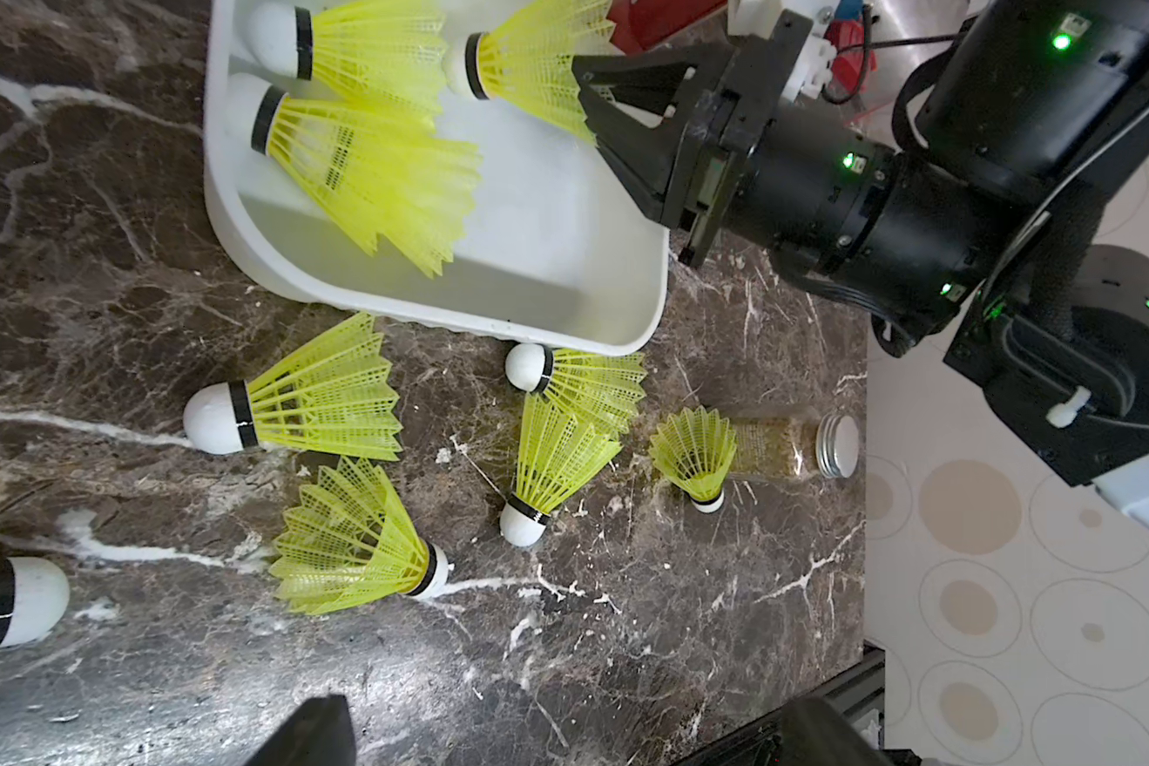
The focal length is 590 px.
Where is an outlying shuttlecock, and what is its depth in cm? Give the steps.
Location: (690, 448)
Endpoints: (665, 418), (725, 477)
Span in pixels = √((725 − 665)² + (477 − 418)²) = 84 px
True span ≈ 6.2 cm
Depth = focal length × true span ÷ span in pixels = 590 × 6.2 ÷ 84 = 43.5 cm
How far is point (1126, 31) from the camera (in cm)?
17.8
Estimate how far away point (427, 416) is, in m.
0.32
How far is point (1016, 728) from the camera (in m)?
0.66
